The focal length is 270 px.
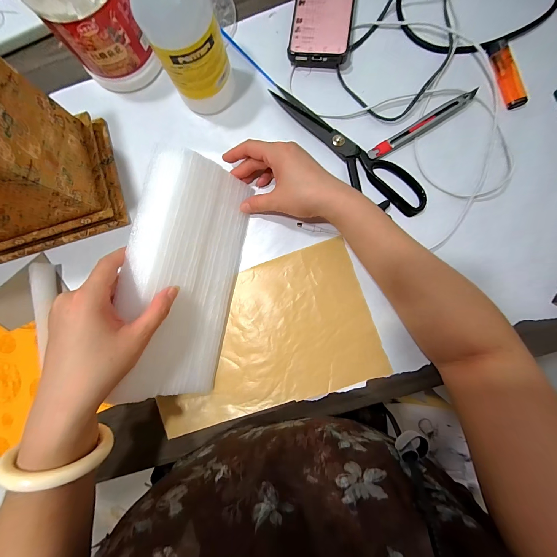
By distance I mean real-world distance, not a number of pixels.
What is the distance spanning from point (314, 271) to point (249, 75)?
280 mm

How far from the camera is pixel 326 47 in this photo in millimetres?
341

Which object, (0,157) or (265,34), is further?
(265,34)

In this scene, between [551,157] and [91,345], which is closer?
[91,345]

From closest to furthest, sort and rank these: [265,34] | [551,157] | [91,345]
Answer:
1. [91,345]
2. [551,157]
3. [265,34]

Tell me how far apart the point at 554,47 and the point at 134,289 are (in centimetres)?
57.3

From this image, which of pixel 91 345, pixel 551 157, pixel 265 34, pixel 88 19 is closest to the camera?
pixel 91 345

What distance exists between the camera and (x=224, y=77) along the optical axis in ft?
1.080

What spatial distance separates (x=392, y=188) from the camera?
345 mm

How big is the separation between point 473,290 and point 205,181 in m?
0.300

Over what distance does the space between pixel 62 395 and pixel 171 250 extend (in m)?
0.149

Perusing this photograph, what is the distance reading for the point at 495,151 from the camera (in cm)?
34.4

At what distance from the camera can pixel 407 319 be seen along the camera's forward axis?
30.4 cm

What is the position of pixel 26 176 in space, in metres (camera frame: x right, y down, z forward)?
(-0.230, -0.093, 0.246)

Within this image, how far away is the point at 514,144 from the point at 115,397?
0.543 m

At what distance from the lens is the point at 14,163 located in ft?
0.780

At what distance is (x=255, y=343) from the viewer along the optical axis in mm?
351

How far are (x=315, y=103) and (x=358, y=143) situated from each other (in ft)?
0.261

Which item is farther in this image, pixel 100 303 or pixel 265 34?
pixel 265 34

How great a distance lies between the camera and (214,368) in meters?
0.346

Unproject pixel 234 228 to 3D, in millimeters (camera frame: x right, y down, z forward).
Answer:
(-56, -64, 343)

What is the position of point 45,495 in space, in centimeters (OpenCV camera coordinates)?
(-18.6, 17.4, 21.6)

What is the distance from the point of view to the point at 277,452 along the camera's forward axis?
22.7 cm
